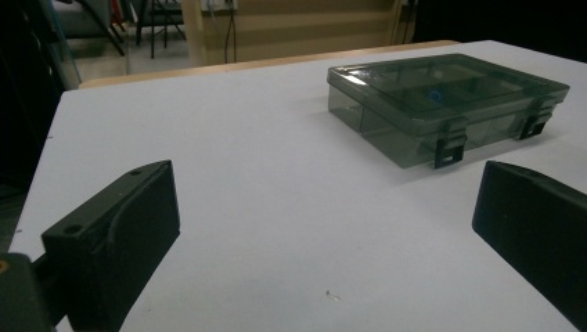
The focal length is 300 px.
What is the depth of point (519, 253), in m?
0.078
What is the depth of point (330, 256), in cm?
17.5
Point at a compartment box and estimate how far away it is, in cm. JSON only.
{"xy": [443, 104], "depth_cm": 24.8}
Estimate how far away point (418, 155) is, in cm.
24.5
